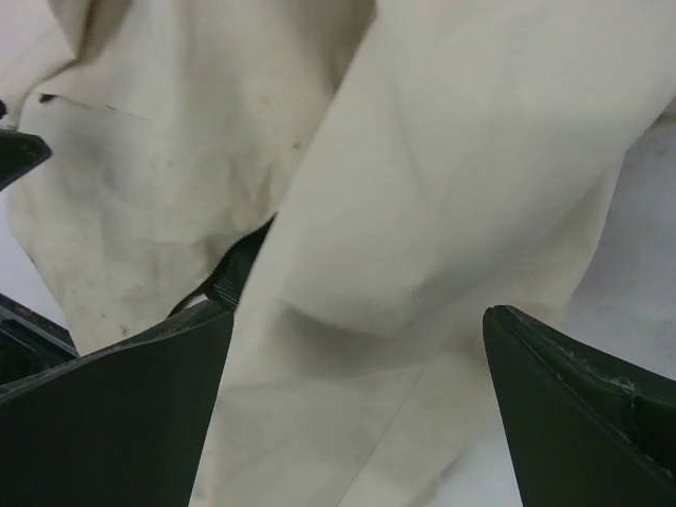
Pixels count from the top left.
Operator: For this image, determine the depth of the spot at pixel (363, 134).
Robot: about 6 in
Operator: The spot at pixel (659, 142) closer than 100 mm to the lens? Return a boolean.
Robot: false
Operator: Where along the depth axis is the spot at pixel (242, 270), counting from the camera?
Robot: about 13 in
